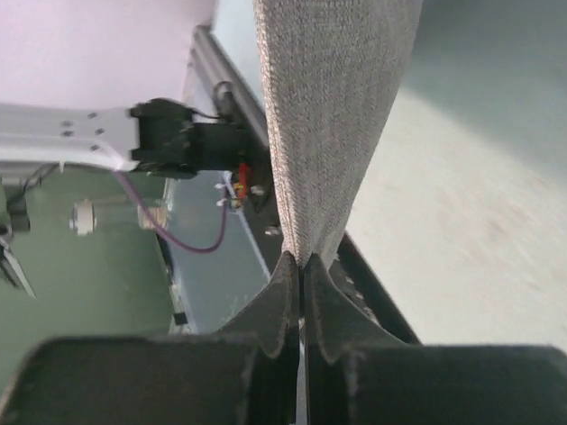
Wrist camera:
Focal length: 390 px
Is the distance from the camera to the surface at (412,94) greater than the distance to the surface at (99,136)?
No
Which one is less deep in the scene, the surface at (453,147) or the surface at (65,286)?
surface at (453,147)
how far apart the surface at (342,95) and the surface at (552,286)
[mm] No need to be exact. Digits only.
172
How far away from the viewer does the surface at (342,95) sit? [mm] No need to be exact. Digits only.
115
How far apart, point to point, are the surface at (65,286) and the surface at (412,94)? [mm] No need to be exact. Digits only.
1462
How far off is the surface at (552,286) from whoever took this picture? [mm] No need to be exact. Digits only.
200
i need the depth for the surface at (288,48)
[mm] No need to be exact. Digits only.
101
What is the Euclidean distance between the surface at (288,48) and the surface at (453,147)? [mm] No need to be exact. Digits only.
187
